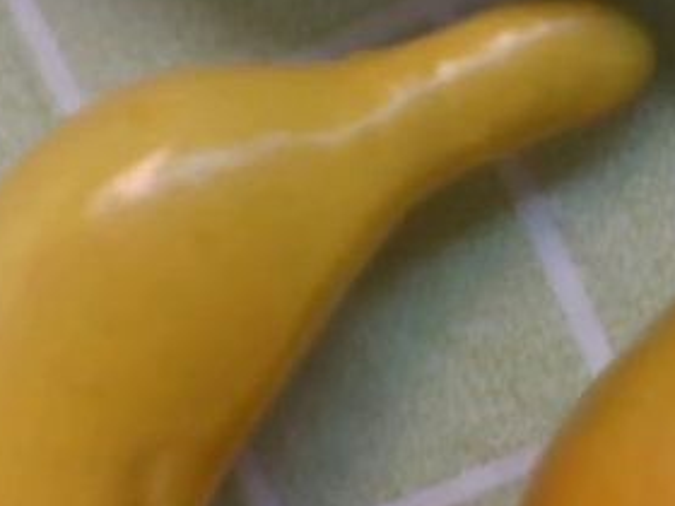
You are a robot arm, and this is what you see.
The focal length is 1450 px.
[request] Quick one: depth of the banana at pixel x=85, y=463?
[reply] Its depth is about 13.1 centimeters.
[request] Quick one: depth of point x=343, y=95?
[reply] Its depth is about 13.2 centimeters.
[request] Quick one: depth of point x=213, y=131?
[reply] Its depth is about 12.9 centimeters.
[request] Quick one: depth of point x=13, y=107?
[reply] Its depth is about 16.0 centimeters.
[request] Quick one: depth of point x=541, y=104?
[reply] Its depth is about 13.7 centimeters.
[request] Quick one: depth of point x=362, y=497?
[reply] Its depth is about 16.2 centimeters.
